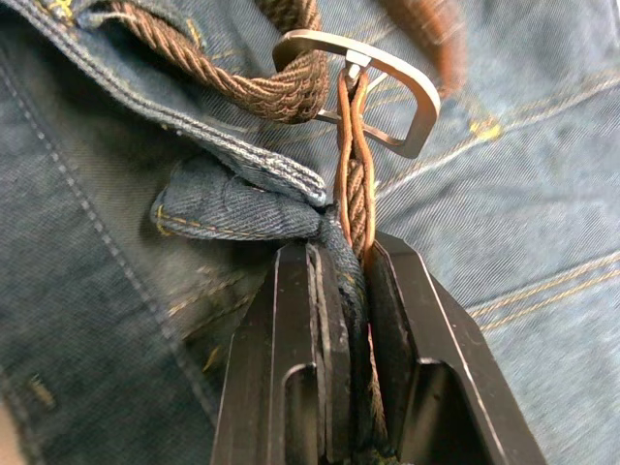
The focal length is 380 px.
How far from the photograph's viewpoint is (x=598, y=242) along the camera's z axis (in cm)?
17.0

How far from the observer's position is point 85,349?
0.302ft

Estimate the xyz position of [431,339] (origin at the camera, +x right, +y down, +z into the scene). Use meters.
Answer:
(0.019, 0.018, 0.061)

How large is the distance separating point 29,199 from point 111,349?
4.7 centimetres

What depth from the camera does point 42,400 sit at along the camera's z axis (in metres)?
0.088

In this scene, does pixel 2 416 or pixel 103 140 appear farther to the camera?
pixel 103 140

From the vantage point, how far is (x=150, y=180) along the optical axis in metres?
0.111

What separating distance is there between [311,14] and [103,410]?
13.1 cm

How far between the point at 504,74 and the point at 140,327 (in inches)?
8.28

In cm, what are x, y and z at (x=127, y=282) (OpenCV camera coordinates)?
(-4.9, 1.4, 9.9)

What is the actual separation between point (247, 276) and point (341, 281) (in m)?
0.039

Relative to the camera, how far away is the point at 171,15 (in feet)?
0.340

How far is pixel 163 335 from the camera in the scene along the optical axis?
0.097 meters

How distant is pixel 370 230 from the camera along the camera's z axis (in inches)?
3.36

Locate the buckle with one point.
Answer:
[374, 78]

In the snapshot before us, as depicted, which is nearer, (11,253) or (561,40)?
(11,253)

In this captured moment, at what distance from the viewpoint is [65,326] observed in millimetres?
93

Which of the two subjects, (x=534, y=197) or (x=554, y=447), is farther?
(x=534, y=197)
